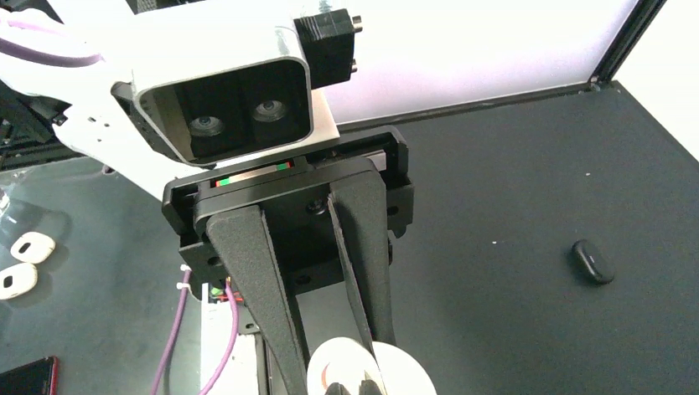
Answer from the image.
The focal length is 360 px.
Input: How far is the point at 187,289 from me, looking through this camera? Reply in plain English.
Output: It's 51.5 cm away.
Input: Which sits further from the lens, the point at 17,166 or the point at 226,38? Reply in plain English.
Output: I'd go with the point at 17,166.
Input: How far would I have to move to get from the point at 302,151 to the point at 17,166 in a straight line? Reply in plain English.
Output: Somewhere around 80.4 cm.
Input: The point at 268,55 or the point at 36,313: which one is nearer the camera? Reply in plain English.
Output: The point at 268,55 is the nearer one.
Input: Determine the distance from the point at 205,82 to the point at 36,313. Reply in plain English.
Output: Best guess: 61.7 cm.
